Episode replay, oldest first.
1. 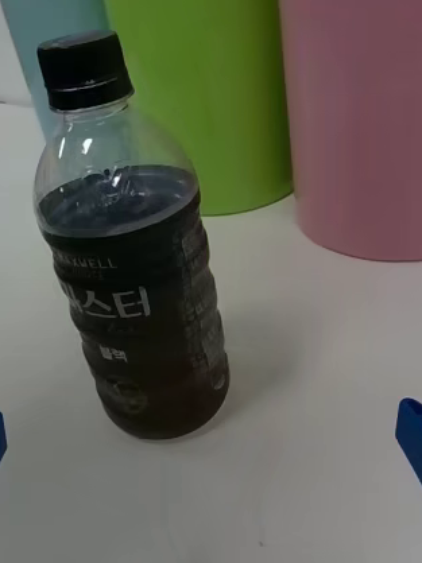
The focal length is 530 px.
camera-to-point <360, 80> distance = 0.309 m
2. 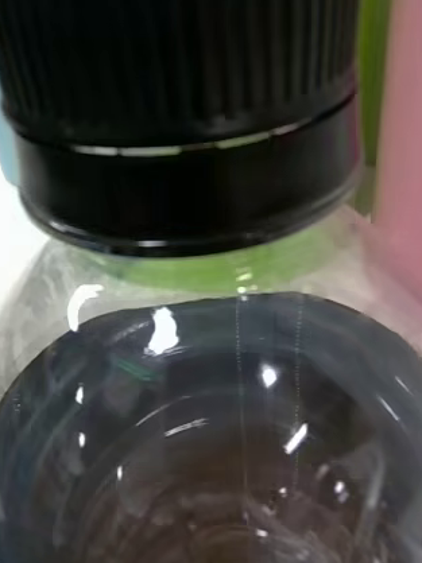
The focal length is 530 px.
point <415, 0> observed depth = 0.202 m
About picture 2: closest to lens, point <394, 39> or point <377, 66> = Point <394, 39>
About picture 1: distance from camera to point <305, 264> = 0.381 m
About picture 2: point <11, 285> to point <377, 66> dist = 0.239 m
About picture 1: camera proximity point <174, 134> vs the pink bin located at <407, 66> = The pink bin located at <407, 66>
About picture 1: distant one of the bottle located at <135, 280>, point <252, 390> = Point <252, 390>
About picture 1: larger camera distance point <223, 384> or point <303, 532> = Point <223, 384>
